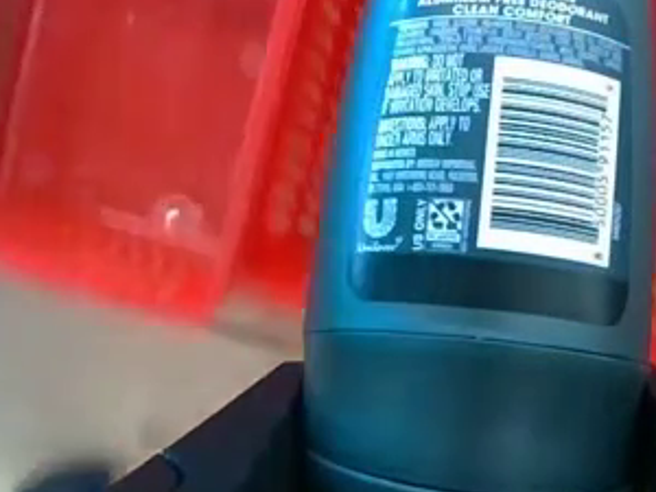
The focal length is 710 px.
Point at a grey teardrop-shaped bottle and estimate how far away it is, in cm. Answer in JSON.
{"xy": [477, 324], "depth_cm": 7.8}
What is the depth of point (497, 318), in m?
0.078
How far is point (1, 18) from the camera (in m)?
0.217
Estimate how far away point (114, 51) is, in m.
0.224
